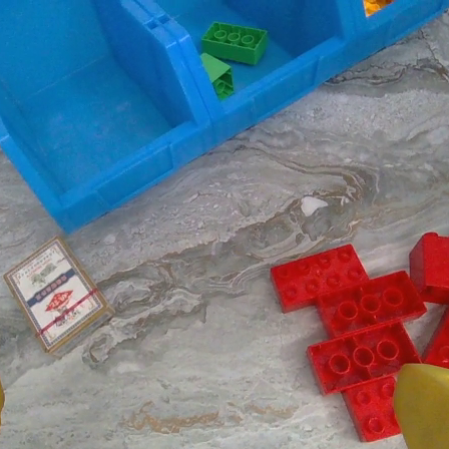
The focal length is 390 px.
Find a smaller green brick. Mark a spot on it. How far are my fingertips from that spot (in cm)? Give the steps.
Where the fingertips would meet: at (195, 389), depth ≈ 9.3 cm
Smaller green brick: at (229, 42), depth ≈ 41.9 cm
Forward = object depth − fingertip depth = 41.9 − 9.3 = 32.6 cm
Right of the fingertips ≈ 4.0 cm
Down from the fingertips ≈ -24.8 cm
Total distance = √(forward² + right² + down²) = √(32.6² + 4.0² + (-24.8)²) = 41.2 cm
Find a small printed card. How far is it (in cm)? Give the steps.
Location: (63, 305)
Edge pixels: (27, 316), (86, 275)
Size in the image = √((86 − 27)² + (316 − 275)²) = 72 px
Actual size ≈ 5.7 cm
Distance = focal length × actual size / size in the image = 390 × 5.7 / 72 = 30.9 cm
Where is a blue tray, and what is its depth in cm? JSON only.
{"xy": [99, 102], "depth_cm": 43.8}
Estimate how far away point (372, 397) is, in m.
0.244
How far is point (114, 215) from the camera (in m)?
0.367
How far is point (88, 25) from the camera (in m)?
0.435
